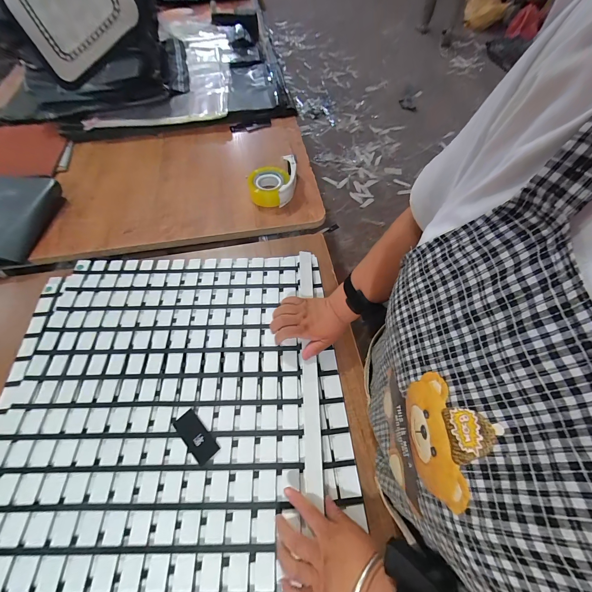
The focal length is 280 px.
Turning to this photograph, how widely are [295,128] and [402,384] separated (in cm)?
97.4

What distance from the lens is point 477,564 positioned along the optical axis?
0.153m

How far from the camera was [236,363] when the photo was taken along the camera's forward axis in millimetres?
547

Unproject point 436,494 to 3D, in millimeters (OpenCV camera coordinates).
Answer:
(93, 131, 182)

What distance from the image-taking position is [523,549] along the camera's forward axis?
0.133m

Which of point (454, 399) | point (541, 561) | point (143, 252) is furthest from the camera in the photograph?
point (143, 252)

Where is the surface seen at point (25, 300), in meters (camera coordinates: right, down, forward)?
(-0.683, 0.011, 0.696)

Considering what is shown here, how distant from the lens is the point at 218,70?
119.0 cm

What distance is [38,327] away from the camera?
0.597m

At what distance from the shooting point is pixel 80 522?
0.422 metres

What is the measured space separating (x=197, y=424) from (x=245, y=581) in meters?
0.225

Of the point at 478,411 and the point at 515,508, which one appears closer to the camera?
the point at 515,508

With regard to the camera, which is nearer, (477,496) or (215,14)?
(477,496)

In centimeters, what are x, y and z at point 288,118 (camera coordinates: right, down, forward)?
(-2.6, -63.7, 98.8)

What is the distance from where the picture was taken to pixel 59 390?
20.58 inches

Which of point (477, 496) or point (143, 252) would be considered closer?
point (477, 496)

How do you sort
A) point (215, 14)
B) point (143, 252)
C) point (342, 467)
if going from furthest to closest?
point (215, 14) → point (143, 252) → point (342, 467)

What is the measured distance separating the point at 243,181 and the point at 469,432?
0.864m

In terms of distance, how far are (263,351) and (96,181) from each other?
788 mm

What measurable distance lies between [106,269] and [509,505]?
82.3 centimetres

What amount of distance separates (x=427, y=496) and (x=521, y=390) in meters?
0.101

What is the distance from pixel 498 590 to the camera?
0.468ft

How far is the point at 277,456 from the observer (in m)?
0.463
